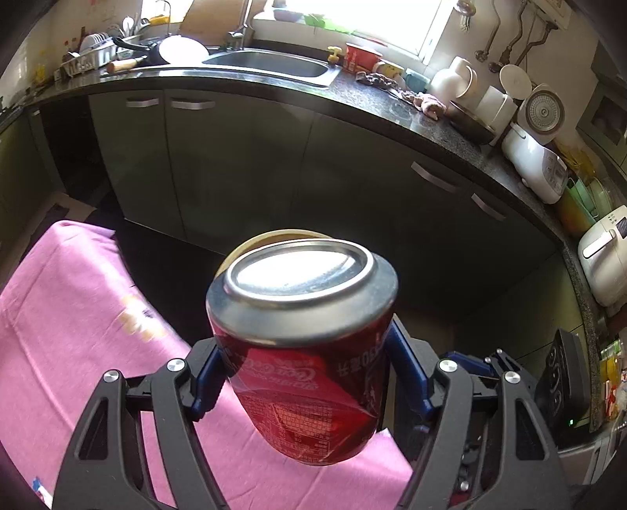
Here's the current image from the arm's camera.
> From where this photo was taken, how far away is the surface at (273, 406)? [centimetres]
7.6 cm
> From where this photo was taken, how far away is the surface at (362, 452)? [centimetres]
21.4 cm
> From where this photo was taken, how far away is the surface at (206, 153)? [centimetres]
57.6 cm
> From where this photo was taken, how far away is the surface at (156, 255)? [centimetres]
92.6 cm
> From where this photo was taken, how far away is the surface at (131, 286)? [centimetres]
22.7 cm
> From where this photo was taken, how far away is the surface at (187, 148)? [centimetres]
57.1 cm
